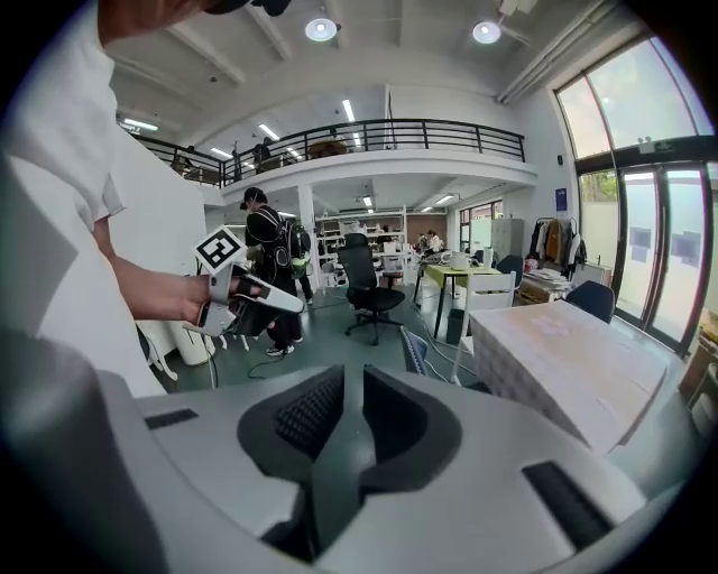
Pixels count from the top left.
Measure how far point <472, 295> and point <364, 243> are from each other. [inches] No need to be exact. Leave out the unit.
54

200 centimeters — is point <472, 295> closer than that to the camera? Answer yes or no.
yes

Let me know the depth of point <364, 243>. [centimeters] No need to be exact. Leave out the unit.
202

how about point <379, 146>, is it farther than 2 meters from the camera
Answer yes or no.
yes

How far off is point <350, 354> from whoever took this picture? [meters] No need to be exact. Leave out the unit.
1.61

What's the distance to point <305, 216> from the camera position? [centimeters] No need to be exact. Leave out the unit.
338

